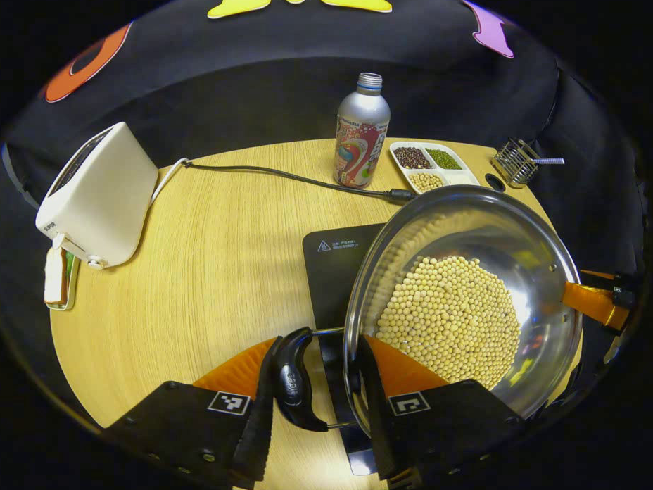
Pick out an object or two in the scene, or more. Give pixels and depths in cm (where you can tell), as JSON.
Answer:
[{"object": "desk", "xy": [215, 257], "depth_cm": 25.4}, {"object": "white toaster", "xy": [100, 191]}, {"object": "pot", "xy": [461, 300], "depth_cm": 18.0}, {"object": "black induction cooktop", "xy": [334, 264], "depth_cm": 23.1}]

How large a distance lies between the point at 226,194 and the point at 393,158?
26.9 cm

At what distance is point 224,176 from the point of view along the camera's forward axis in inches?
12.62

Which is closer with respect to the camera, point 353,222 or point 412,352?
point 412,352

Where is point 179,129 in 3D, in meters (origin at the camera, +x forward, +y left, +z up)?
(0.319, 0.290, 0.261)

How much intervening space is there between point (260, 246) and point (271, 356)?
17.4 cm

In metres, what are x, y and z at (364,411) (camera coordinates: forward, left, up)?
(0.090, -0.021, -0.103)

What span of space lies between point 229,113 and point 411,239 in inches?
15.96

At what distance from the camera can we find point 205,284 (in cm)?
23.7

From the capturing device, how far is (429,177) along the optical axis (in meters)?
0.318

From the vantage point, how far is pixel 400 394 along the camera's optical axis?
0.068m

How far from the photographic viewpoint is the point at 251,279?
0.242 m

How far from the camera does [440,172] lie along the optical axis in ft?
1.057

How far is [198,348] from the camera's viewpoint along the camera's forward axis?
19.7 centimetres

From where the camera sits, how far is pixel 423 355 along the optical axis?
15.6 centimetres

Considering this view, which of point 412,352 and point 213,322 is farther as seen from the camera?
point 213,322

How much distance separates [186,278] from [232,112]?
0.343 meters

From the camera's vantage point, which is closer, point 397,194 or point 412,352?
point 412,352
